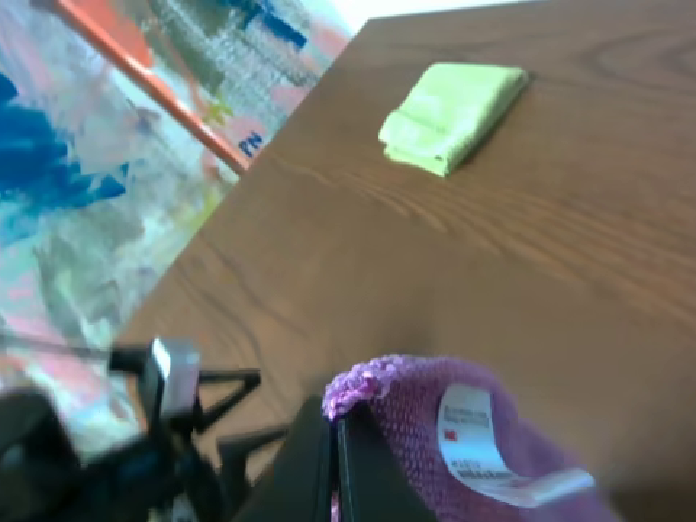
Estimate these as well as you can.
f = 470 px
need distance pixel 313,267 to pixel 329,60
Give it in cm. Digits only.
71.9
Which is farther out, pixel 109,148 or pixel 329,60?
pixel 329,60
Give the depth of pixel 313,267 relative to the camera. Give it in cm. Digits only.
62.1
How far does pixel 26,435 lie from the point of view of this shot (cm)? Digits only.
26.6
